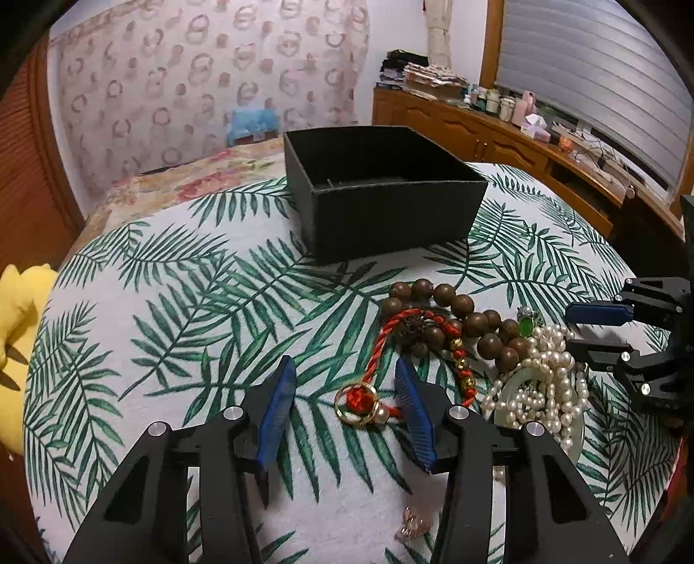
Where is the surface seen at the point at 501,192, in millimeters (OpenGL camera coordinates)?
(192, 128, -275)

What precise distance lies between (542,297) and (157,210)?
42.81 inches

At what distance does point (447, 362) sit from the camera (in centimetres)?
13.4

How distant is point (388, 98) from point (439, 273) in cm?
206.5

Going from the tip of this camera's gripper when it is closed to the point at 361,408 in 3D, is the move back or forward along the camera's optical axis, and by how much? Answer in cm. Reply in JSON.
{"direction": "back", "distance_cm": 1.8}

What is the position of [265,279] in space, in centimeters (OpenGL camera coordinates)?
(-5.2, 1.0, -16.6)

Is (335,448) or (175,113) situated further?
(175,113)

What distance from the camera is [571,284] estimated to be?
17.9 cm

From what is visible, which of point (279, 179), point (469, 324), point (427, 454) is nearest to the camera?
point (427, 454)

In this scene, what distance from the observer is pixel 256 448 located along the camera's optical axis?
0.06 metres

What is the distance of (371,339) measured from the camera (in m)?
0.14

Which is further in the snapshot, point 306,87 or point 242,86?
point 306,87

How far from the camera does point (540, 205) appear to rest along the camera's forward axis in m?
0.27

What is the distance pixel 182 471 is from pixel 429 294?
147mm

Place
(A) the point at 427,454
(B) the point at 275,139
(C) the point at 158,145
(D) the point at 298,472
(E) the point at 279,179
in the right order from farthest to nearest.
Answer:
(C) the point at 158,145 → (B) the point at 275,139 → (E) the point at 279,179 → (D) the point at 298,472 → (A) the point at 427,454

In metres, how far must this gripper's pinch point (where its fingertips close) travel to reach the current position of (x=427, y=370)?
0.04

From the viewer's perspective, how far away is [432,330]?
131 millimetres

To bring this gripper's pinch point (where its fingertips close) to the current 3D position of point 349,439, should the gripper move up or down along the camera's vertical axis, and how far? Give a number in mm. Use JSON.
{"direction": "down", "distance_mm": 30}

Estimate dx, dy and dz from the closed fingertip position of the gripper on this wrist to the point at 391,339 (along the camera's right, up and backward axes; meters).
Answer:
(0.024, 0.011, -0.012)

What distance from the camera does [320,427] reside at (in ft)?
0.36

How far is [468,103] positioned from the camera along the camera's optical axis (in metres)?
1.23

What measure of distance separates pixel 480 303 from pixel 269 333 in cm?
13.3

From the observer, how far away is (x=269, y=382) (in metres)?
0.09

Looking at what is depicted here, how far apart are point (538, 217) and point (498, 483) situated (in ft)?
0.95

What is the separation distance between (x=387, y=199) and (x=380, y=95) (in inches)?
84.96

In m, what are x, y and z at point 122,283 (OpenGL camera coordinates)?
(-0.179, 0.009, -0.158)

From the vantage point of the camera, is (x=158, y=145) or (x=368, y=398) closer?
(x=368, y=398)
